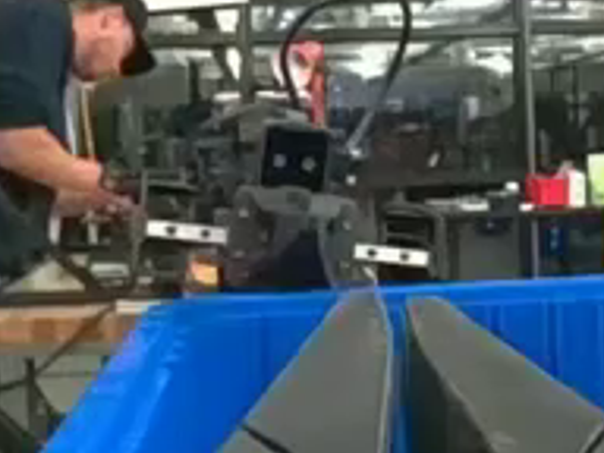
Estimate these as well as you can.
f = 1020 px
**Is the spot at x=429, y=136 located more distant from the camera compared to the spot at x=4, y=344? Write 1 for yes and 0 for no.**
1

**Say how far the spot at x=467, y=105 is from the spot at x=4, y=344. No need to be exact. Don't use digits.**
three hundred seventy-two centimetres

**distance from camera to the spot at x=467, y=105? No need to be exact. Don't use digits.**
five hundred sixteen centimetres

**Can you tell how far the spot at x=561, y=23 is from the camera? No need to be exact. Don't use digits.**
five hundred fifteen centimetres

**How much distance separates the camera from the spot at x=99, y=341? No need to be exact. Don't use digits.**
one hundred eighty-four centimetres

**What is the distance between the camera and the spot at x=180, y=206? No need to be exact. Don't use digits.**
sixty-five centimetres

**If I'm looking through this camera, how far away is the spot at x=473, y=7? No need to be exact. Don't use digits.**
five hundred eighteen centimetres

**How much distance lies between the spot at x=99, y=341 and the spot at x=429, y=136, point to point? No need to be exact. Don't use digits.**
three hundred fifty-five centimetres

